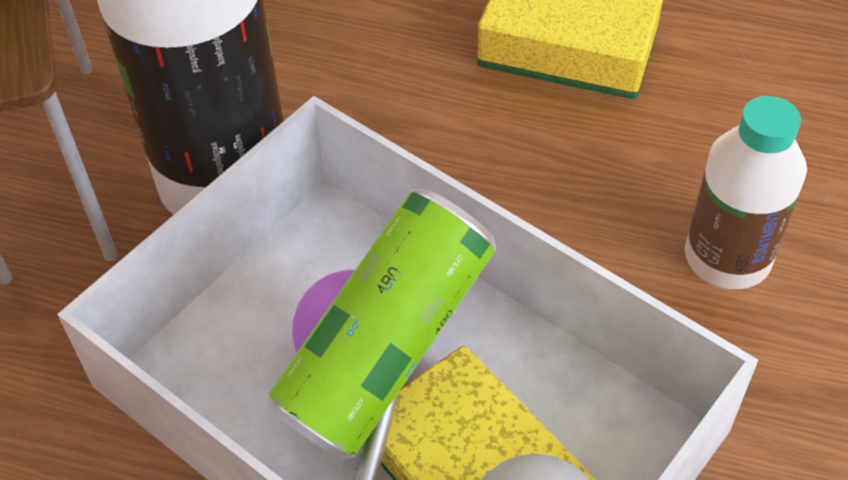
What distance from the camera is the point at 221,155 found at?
0.69m

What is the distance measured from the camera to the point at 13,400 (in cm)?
66.4

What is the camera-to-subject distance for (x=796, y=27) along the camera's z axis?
837mm

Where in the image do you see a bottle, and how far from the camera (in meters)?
(747, 196), 0.634 meters

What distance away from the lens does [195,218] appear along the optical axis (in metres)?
0.66

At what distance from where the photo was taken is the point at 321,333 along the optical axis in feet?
1.87

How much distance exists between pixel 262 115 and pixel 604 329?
23.4 cm

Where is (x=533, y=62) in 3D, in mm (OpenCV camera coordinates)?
(75, -122, 798)

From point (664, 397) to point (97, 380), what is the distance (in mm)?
317

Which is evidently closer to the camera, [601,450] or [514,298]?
[601,450]

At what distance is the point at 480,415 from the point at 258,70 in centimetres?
23.0

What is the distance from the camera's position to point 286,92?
808 mm

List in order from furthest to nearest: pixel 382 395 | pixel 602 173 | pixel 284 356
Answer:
1. pixel 602 173
2. pixel 284 356
3. pixel 382 395

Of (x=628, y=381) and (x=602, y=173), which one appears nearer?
(x=628, y=381)

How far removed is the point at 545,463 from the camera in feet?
1.75

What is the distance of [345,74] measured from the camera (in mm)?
818

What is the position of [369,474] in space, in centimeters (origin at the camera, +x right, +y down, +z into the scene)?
(-2.8, 11.9, 59.1)

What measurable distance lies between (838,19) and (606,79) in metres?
0.19
